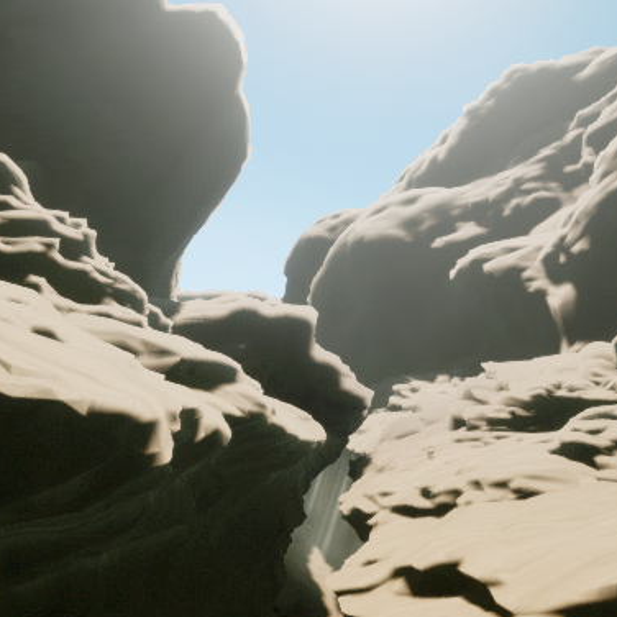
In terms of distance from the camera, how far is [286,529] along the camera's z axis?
63.0 ft

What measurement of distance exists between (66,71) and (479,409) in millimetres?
32504

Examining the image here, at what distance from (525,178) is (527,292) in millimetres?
28601

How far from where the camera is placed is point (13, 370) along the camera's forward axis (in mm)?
5064

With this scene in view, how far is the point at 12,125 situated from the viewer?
108 ft

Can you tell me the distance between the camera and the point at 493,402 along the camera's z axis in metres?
21.3

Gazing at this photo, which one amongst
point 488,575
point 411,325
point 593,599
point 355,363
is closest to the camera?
point 593,599

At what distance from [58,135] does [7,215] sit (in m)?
26.4

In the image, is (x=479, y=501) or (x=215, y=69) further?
(x=215, y=69)

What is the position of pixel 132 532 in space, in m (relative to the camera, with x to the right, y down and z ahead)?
(-3.42, 4.40, 10.11)

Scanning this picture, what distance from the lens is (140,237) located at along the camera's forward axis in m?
37.5

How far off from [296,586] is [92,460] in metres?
30.8

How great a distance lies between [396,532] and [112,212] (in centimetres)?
2994

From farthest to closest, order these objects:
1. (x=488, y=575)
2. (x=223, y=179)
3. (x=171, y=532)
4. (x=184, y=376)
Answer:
(x=223, y=179), (x=171, y=532), (x=184, y=376), (x=488, y=575)

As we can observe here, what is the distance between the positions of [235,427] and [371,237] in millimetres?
60393

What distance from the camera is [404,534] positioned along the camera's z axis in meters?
12.0

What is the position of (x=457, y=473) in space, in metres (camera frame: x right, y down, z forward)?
(4.21, 4.69, 14.41)

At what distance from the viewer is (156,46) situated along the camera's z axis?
1394 inches

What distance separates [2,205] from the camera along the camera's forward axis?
12491mm

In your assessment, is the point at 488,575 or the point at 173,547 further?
the point at 173,547

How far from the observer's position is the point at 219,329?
87.3 ft

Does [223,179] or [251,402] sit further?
[223,179]

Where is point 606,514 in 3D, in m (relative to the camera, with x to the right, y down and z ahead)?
(5.57, 3.87, 9.39)
